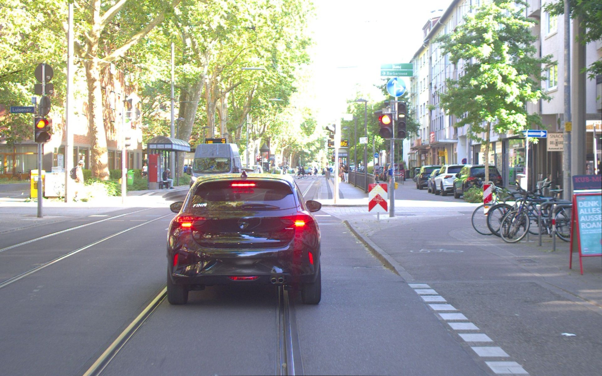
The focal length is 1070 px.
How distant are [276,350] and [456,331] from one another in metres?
2.11

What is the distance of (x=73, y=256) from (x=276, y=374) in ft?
36.3

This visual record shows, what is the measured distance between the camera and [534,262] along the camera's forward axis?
16.6m

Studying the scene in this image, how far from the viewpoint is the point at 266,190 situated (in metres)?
11.6

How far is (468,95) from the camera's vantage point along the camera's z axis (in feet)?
155

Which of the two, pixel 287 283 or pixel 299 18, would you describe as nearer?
pixel 287 283

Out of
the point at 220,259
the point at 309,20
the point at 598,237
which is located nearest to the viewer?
the point at 220,259

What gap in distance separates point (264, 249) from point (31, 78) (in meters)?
52.6

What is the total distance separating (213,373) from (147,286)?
19.2ft

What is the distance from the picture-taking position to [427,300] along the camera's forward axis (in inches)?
490

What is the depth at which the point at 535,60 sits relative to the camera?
4646cm

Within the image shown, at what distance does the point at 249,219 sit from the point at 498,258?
281 inches

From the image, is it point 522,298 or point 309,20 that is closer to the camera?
point 522,298

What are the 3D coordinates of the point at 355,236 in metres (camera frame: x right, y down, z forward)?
(1.25, 1.15, 23.80)

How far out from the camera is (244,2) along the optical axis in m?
47.4

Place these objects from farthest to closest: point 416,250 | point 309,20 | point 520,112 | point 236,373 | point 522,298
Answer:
1. point 309,20
2. point 520,112
3. point 416,250
4. point 522,298
5. point 236,373

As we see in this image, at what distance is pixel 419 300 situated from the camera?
1245cm

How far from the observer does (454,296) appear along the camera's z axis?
42.0 feet

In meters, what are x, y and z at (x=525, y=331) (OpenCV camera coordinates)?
(2.15, 1.39, 10.21)

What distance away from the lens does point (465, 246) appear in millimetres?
19259

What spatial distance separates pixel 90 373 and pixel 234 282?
10.2 feet

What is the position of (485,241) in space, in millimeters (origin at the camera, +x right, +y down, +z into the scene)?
(3650, 1109, 21061)

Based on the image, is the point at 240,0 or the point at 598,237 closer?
the point at 598,237
